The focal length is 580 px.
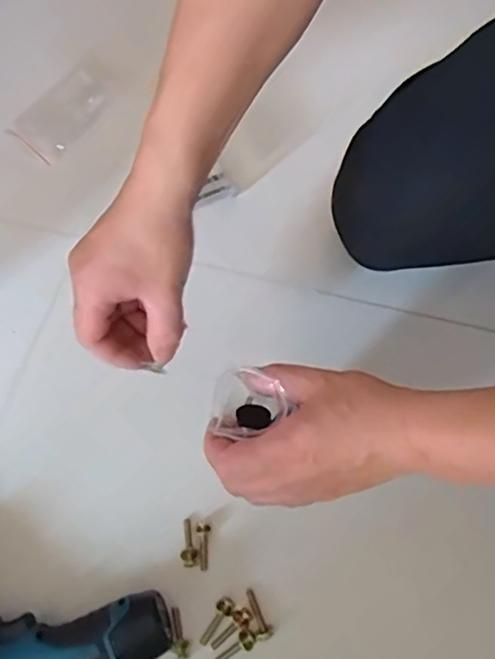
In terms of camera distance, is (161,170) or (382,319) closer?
(161,170)

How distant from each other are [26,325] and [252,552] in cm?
29.7

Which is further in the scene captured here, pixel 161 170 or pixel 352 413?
pixel 161 170

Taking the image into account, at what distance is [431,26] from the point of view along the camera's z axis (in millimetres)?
726

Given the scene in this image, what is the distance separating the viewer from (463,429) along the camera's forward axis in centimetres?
30.4

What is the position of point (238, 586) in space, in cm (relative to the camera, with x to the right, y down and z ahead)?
(-0.7, 20.1, 44.8)

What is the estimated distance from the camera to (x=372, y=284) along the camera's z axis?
0.562 meters

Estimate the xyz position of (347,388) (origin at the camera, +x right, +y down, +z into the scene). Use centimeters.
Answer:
(6.1, 3.6, 35.2)

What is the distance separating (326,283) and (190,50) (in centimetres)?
26.8

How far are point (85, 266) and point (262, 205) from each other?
26.3 cm

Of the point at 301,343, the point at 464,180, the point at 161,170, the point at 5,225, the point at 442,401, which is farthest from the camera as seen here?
the point at 5,225

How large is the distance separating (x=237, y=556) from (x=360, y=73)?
0.589 m

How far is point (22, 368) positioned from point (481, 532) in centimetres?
42.1

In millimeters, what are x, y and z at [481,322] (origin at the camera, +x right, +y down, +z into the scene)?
(218, -6, 537)

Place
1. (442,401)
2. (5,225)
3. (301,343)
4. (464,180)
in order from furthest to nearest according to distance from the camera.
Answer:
1. (5,225)
2. (301,343)
3. (464,180)
4. (442,401)

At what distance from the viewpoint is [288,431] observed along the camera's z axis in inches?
13.74

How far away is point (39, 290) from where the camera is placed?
57.3 centimetres

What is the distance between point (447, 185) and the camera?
44.9cm

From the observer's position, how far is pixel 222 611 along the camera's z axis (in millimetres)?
438

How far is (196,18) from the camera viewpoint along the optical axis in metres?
0.354

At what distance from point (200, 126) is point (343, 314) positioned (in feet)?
0.806

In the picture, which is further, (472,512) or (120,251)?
(472,512)

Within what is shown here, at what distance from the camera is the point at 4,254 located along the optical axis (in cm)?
60.0
